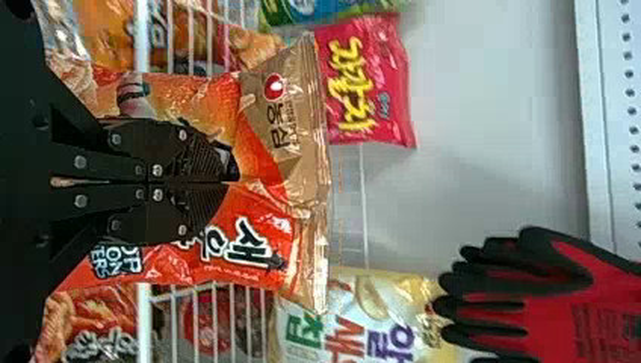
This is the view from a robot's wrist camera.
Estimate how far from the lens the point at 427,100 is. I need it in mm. About 411mm from the camera.
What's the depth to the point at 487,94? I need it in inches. It's 14.5in away.
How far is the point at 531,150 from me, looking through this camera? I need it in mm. Close to 342mm.
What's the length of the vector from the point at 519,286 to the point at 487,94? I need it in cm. About 21.2cm, straight-line.
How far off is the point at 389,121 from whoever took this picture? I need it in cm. Its depth is about 39.4cm.
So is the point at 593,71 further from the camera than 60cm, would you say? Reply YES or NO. NO.
